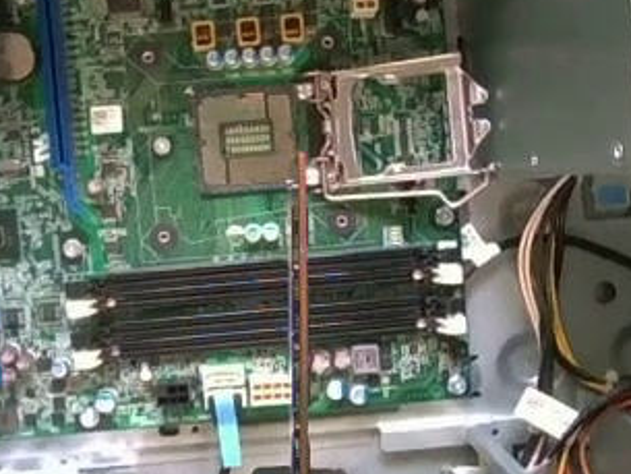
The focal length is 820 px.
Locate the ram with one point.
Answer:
(301, 317)

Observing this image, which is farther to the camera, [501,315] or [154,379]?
[501,315]

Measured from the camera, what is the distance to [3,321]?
33.7cm

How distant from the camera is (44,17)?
0.323 meters

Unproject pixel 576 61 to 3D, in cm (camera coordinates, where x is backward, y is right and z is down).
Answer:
(-24.6, 7.6, -5.1)

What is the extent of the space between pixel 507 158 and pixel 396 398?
11.3 cm

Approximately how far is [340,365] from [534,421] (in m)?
0.081

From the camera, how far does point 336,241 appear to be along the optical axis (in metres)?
0.348

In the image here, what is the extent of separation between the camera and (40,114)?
33.4 cm

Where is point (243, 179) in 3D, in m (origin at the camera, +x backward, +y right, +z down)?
(-0.341, -0.031, -0.024)

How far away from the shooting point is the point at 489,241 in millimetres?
363

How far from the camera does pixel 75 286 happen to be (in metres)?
0.320

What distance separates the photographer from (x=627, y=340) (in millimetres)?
372

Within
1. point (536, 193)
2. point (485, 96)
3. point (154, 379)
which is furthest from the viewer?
point (536, 193)

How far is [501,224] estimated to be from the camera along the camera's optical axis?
0.364m

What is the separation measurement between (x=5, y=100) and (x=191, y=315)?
119mm

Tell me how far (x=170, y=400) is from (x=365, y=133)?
137 mm

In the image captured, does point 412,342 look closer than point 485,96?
No
